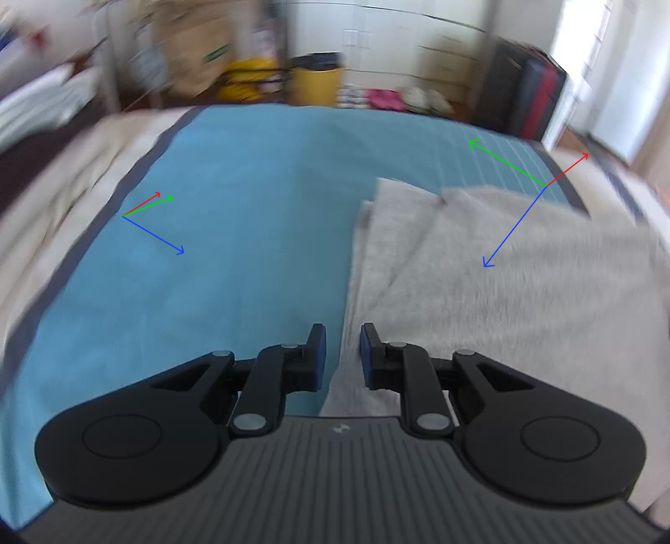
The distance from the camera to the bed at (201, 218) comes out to 9.5 in.
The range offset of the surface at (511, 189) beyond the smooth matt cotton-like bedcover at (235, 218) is 1.7 in.
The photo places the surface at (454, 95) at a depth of 61.8 in.
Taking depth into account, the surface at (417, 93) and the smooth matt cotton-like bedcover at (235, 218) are 60.8 in apart.
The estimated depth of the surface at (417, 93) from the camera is 56.5 in.
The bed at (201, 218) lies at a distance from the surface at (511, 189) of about 11.8 in.
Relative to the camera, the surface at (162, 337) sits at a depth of 6.7 in.
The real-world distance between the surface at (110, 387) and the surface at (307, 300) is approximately 5.6 in.
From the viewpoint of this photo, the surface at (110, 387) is 5.7 in away.
